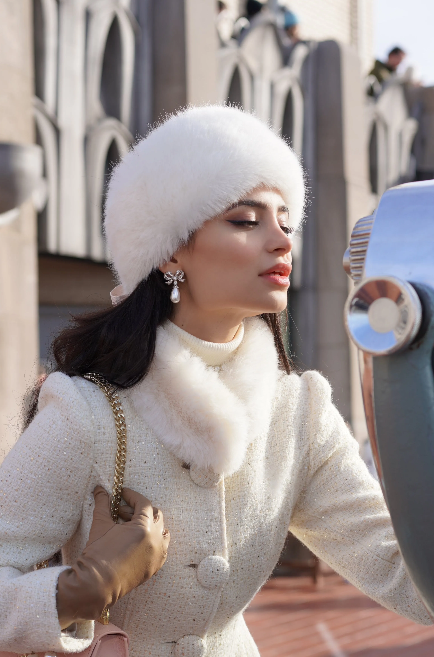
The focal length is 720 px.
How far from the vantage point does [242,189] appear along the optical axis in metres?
1.57

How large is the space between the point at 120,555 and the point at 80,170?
4.17 m

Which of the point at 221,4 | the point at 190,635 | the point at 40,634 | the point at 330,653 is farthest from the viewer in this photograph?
the point at 221,4

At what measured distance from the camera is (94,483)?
1.43m

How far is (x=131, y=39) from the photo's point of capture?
5.40 m

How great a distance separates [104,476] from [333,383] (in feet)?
18.1

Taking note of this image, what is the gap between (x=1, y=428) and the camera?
4.00 meters

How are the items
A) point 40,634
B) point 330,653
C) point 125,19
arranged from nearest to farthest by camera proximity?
point 40,634 → point 330,653 → point 125,19

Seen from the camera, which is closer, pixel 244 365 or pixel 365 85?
pixel 244 365

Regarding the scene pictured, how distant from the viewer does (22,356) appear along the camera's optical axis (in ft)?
13.9

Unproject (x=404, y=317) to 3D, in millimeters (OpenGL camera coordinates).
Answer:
(226, 14, -876)

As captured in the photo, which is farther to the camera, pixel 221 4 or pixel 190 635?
pixel 221 4

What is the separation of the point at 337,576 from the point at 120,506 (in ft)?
17.7

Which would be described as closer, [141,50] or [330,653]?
[330,653]

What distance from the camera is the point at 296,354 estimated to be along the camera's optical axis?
6.86m

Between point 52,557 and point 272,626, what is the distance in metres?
3.80

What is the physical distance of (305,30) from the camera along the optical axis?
42.6ft

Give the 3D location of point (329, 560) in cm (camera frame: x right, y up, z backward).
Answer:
(26, -53, -166)

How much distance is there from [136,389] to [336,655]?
3446 mm

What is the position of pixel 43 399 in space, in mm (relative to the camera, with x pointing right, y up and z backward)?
(-358, -147, -1499)

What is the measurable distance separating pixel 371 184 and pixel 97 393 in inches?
283

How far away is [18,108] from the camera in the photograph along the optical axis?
4254 mm

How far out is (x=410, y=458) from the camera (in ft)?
3.03
